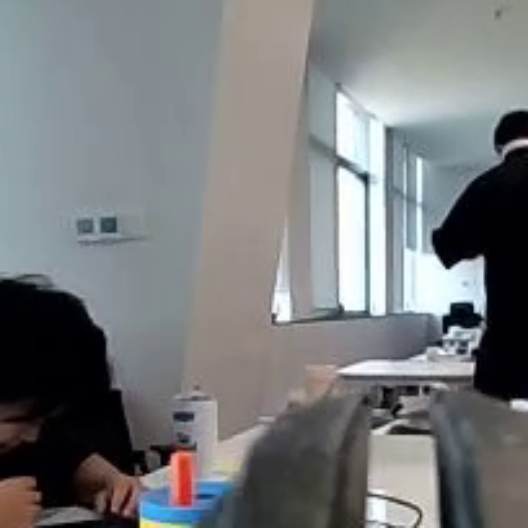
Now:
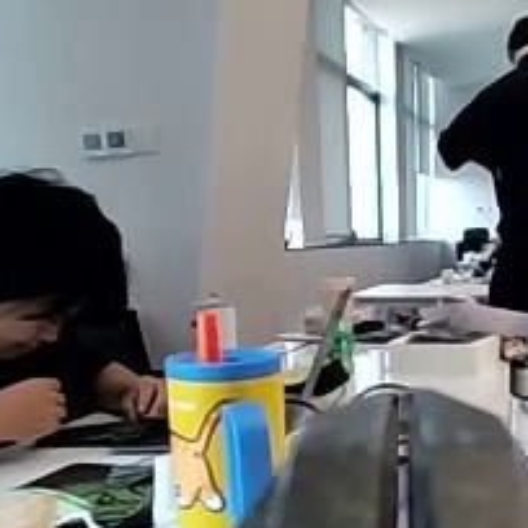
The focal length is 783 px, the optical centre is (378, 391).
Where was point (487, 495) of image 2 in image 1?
on the gripper
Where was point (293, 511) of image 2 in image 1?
on the gripper
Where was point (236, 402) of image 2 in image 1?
out of view
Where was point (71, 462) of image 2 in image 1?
out of view
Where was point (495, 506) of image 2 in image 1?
on the gripper
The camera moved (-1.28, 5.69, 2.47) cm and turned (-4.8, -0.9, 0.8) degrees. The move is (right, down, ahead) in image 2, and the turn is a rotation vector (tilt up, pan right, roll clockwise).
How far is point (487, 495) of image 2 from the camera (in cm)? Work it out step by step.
Match in image 1: it moves with the camera, so can't triangulate
Depth ≈ 7.2 cm
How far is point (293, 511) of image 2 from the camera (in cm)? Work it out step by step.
Match in image 1: it moves with the camera, so can't triangulate
Depth ≈ 7.0 cm
